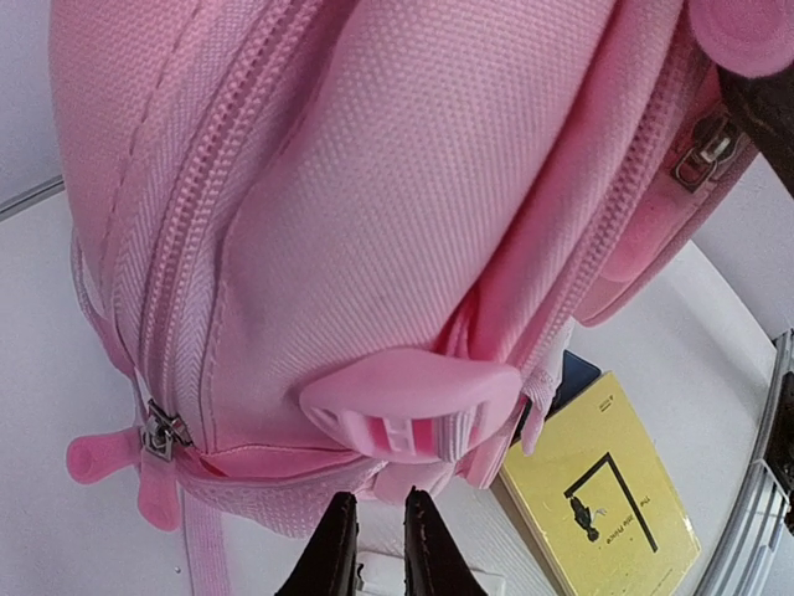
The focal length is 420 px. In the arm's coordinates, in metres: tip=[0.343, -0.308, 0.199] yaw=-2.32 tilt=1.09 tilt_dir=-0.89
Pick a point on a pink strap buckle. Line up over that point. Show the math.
Pink strap buckle: pixel (410, 404)
Where the gripper would land: (313, 533)
Offset right in the image ≈ -0.004 m
Offset up in the image ≈ 0.015 m
Image right, in the arm's axes = (cos(yaw), sin(yaw)) = (cos(-2.32), sin(-2.32)) = (-0.681, -0.732)
Image up, in the arm's axes = (-sin(yaw), cos(yaw)) = (0.732, -0.681)
Move = offset right × image right + offset up × image up = -0.004 × (-0.681, -0.732) + 0.015 × (0.732, -0.681) = (0.014, -0.007) m
New position = tip + move = (0.343, -0.308) + (0.014, -0.007) = (0.357, -0.315) m
Length of the move = √(0.014² + (-0.007)²) = 0.016 m
Lined up to begin with (within 0.02 m)? 0.016 < 0.02, so yes
